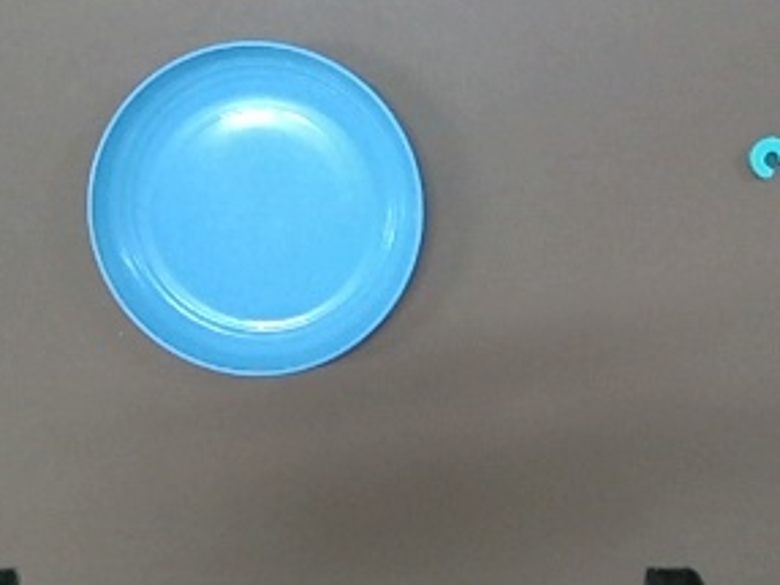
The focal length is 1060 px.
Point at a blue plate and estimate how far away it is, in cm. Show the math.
Pixel: (259, 194)
Edges: (91, 209), (422, 209)
Span in the image = 422 − 91 = 331 px
True span ≈ 19.7 cm
Distance = focal length × true span ÷ span in the image = 1060 × 19.7 ÷ 331 = 63.1 cm
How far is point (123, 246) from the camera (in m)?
0.64
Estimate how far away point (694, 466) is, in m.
0.65
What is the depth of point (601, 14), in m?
0.63
